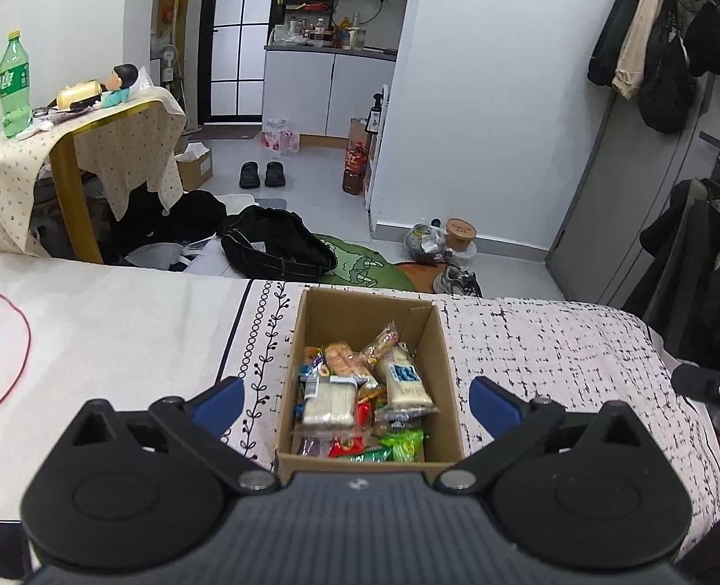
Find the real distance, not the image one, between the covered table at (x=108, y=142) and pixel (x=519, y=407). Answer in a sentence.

That's roughly 119.0 centimetres.

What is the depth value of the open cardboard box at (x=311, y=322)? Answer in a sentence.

It's roughly 41.6 centimetres from the lens.

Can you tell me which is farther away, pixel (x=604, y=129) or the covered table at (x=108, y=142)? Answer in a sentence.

Pixel (x=604, y=129) is further.

